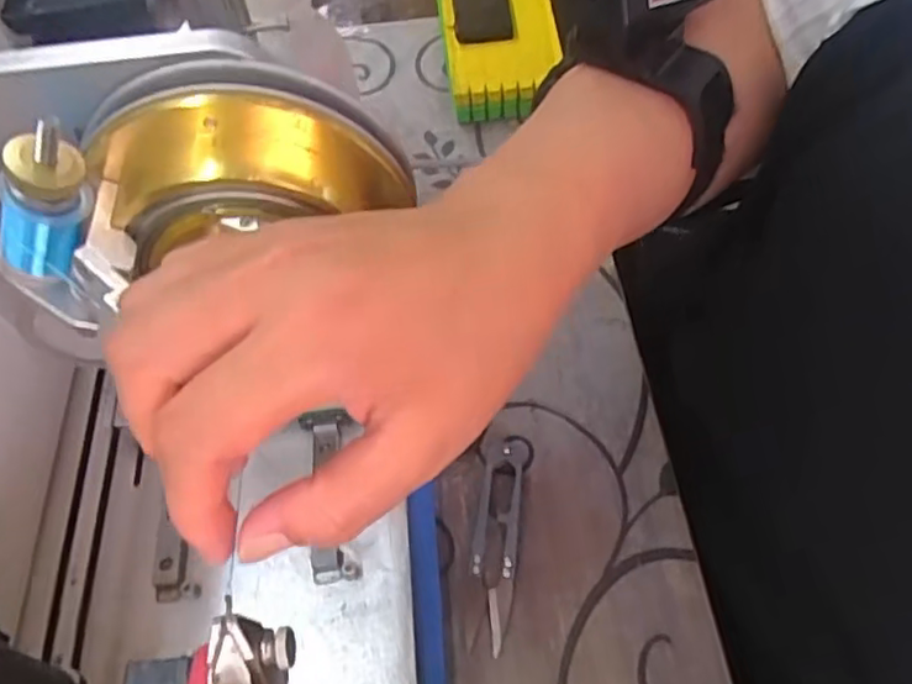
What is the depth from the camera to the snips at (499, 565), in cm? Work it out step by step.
Edge pixels: (513, 443), (491, 656)
Physical size across the view ≈ 10.4 cm
Size in the image = sqrt((513 - 491)^2 + (656 - 443)^2) = 214 px
Focal length ≈ 740 px
Distance = focal length * physical size / size in the image = 740 * 10.4 / 214 = 36.0 cm
